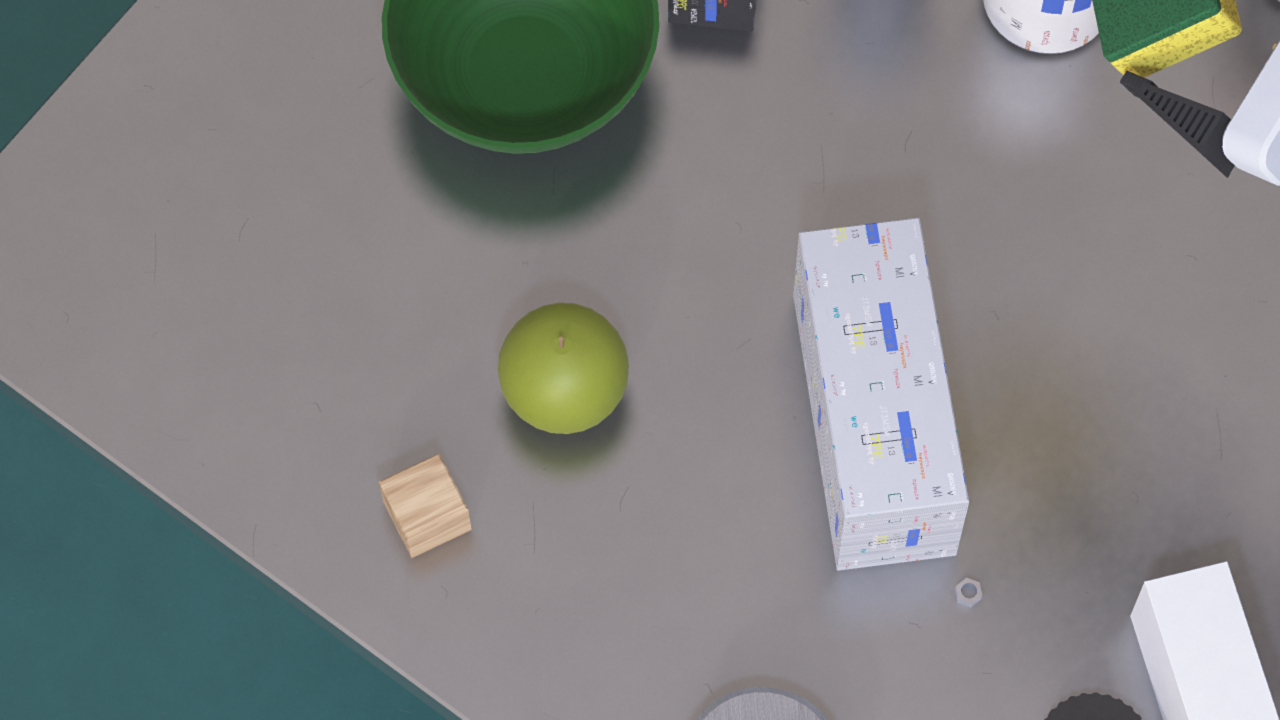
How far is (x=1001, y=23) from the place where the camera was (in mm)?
1965

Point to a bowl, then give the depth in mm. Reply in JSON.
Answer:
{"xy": [520, 65], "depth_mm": 1971}

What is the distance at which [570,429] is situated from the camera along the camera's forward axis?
186.1 centimetres

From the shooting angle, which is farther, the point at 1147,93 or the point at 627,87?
the point at 627,87

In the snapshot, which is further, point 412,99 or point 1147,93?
point 412,99

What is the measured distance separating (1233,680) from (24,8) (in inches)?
56.22

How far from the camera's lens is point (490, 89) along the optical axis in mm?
1966

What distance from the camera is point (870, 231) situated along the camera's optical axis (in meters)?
1.838

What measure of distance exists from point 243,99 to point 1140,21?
0.582m

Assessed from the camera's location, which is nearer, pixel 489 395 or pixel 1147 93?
pixel 1147 93

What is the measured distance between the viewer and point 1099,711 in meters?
1.819

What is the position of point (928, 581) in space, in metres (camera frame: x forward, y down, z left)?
(1.861, 0.119, -0.154)

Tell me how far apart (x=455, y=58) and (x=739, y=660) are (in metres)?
0.387

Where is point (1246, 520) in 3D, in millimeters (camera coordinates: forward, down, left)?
(1872, 86, -326)

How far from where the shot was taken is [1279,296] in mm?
1920

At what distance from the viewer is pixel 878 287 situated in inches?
71.92

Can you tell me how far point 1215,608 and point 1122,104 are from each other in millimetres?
323

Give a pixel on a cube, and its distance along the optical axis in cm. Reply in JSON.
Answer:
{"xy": [425, 505], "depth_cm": 184.1}

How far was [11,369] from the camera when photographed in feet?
6.266
